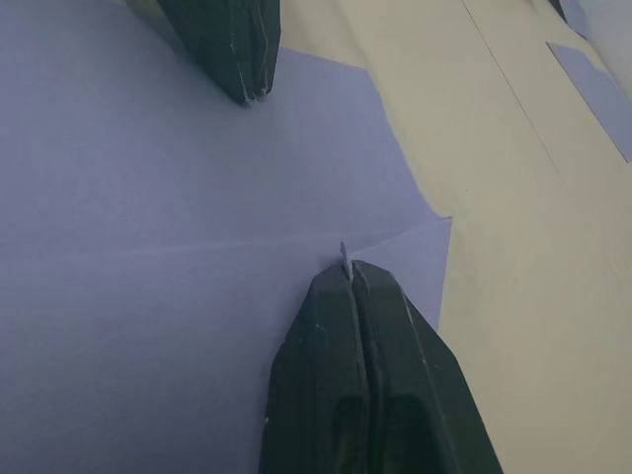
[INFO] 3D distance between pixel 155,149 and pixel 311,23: 9.8 cm
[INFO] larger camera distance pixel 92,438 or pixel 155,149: Pixel 155,149
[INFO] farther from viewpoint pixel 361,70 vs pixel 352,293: Pixel 361,70
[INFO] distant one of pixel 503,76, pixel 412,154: Pixel 503,76
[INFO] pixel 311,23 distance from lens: 15.5 cm
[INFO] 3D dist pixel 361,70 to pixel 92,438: 15.3 cm
